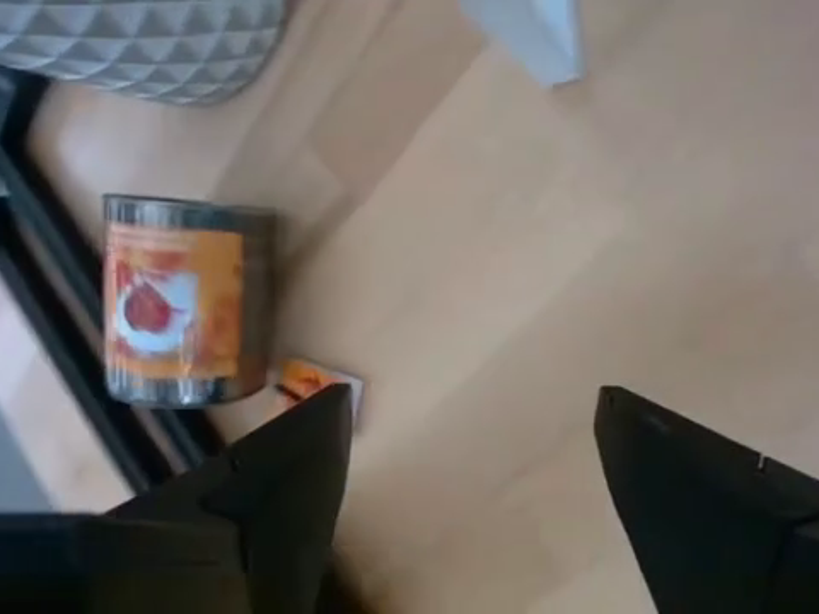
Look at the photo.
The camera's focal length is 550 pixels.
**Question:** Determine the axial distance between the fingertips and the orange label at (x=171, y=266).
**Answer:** 13.7 cm or so.

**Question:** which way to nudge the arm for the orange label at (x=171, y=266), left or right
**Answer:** For the orange label at (x=171, y=266), it's left.

